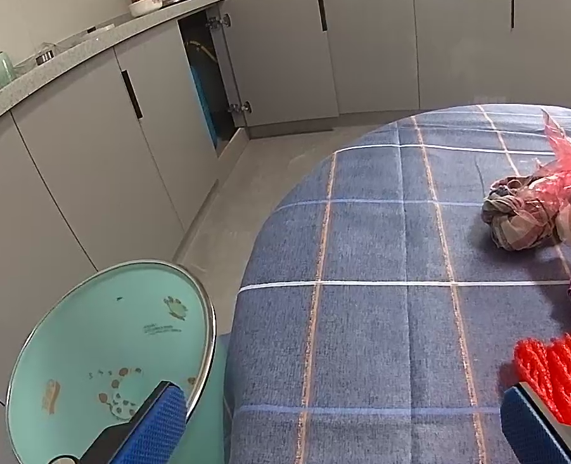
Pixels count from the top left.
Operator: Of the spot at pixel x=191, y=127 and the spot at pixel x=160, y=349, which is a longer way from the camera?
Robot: Farther: the spot at pixel x=191, y=127
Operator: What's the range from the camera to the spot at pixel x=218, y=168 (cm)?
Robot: I'd estimate 155.1cm.
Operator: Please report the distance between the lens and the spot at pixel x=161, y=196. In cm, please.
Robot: Approximately 115.6cm.
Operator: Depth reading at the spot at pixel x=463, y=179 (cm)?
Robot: Roughly 32.8cm from the viewpoint.
